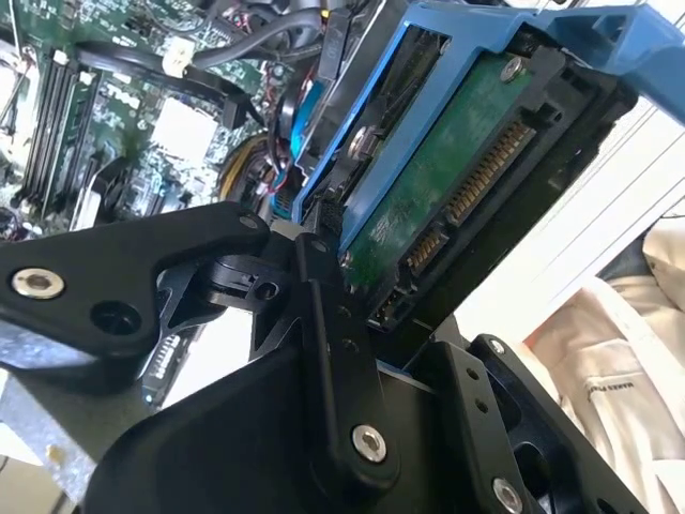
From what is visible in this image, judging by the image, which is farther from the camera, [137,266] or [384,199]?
[384,199]

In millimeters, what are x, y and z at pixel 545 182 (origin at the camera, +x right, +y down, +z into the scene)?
(41, -15, 85)

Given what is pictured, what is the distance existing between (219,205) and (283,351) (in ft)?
0.142

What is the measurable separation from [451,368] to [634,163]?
420 mm

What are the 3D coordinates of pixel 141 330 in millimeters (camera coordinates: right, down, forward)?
(-31, 12, 65)

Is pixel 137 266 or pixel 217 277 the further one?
pixel 217 277

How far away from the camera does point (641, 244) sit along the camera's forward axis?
0.767 meters

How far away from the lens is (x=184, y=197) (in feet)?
1.294

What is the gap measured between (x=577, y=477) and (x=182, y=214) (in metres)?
0.099

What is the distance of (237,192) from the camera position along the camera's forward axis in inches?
12.64

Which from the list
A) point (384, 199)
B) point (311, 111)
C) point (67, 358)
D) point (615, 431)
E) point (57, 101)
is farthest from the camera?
point (615, 431)

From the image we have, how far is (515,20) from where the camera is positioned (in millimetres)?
91

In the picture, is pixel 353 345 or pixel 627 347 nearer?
pixel 353 345

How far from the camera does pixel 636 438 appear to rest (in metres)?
0.550

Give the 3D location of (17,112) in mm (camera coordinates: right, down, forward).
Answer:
(-271, -120, 352)

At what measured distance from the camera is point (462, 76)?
10.7 cm

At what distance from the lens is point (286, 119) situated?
0.876 ft

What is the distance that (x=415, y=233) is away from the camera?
0.103 meters

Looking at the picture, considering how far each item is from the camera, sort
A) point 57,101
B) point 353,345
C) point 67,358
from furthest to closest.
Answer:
point 57,101 > point 353,345 > point 67,358

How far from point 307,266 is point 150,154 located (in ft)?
1.077

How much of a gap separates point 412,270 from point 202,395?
5.8cm

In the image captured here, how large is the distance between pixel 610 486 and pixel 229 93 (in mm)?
195

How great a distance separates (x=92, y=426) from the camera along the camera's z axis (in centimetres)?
6.0
